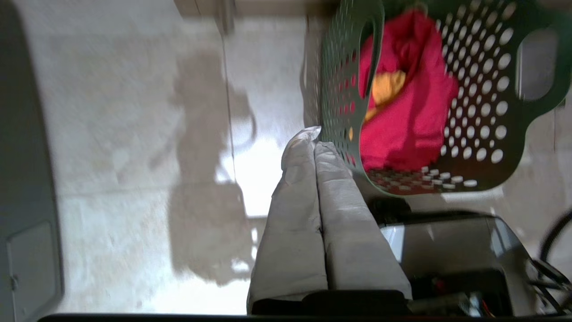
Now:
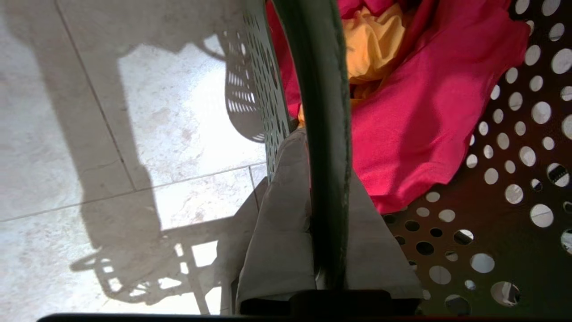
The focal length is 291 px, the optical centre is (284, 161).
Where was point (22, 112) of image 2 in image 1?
[181, 111]
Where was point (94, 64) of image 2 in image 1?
[234, 88]
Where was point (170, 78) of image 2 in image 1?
[277, 104]
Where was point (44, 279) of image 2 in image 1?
[145, 245]
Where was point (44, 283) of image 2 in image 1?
[142, 249]
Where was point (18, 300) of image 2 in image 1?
[120, 259]
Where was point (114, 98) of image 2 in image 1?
[239, 112]
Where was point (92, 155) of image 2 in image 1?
[212, 149]
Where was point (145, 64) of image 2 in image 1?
[264, 93]
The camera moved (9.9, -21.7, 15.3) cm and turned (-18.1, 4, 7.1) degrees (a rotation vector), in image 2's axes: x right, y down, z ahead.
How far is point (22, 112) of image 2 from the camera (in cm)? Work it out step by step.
In image 1: (181, 111)
Lens distortion: small
With the camera's turn undone = (181, 111) rotated by (18.1, -4, -7.1) degrees = (132, 21)
Shift in x = 132 - 22 = 110 px
Pixels from centre = 132 - 284 = -152 px
Depth = (focal length * move right - pixels from centre * move ahead) / shift = (291 * 9.9 - (-152) * 15.3) / 110 = (2880.9 - (-2325.6)) / 110 = 5206.5 / 110 = 47.3 cm
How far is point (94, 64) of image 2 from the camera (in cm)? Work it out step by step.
In image 1: (234, 88)
Lens distortion: small
With the camera's turn undone = (234, 88) rotated by (18.1, -4, -7.1) degrees = (187, -14)
Shift in x = 187 - 94 = 93 px
Pixels from centre = 187 - 284 = -97 px
Depth = (focal length * move right - pixels from centre * move ahead) / shift = (291 * 9.9 - (-97) * 15.3) / 93 = (2880.9 - (-1484.1)) / 93 = 4365 / 93 = 46.9 cm
